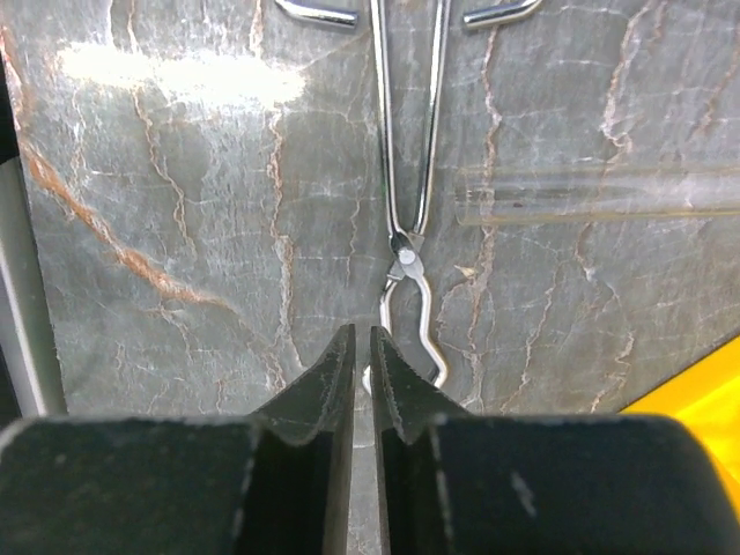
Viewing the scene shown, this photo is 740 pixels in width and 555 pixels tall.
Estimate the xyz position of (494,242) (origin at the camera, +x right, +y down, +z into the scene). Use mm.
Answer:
(44, -13, 159)

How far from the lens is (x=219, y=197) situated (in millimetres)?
148

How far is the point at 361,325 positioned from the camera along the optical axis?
17.5 cm

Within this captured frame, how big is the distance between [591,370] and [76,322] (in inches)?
8.15

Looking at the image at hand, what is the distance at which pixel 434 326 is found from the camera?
17.6 cm

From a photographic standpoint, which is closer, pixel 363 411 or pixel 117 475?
pixel 117 475

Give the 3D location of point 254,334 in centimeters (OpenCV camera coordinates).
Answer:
(-4.4, 2.2, 17.5)

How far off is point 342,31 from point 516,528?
0.422ft

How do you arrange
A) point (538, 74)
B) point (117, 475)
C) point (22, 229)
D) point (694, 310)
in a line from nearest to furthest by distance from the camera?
point (117, 475), point (538, 74), point (22, 229), point (694, 310)

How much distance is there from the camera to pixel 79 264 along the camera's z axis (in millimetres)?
159

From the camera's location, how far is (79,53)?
0.127 m

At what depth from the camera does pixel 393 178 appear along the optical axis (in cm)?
14.7

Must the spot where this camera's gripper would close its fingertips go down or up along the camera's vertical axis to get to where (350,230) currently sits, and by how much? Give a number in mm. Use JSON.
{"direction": "up", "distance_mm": 37}

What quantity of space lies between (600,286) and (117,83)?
176 mm

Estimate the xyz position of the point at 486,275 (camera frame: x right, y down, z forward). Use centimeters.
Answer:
(4.3, -0.1, 16.5)

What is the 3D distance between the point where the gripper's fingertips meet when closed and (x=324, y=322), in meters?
0.029

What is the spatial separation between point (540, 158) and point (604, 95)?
25mm

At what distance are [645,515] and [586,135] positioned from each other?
13.7cm

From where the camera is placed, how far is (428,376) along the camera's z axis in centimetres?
10.1

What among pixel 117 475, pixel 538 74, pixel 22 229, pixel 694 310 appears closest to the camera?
pixel 117 475

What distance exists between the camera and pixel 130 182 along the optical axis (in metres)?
0.145

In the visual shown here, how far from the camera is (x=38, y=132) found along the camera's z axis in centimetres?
13.7

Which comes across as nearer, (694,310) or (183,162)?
(183,162)

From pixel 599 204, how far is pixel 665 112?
0.107 ft

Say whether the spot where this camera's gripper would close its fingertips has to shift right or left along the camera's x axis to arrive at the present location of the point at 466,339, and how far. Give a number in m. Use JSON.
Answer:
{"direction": "right", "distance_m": 0.041}

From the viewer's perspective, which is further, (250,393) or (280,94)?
(250,393)

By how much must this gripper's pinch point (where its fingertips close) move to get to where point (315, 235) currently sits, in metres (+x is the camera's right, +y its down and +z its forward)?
(-0.016, -0.036, 0.007)
